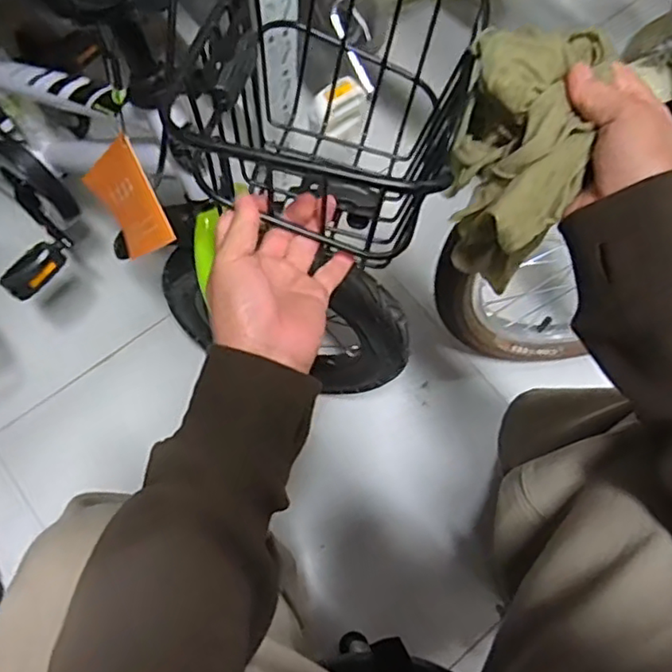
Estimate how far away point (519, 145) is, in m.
0.371
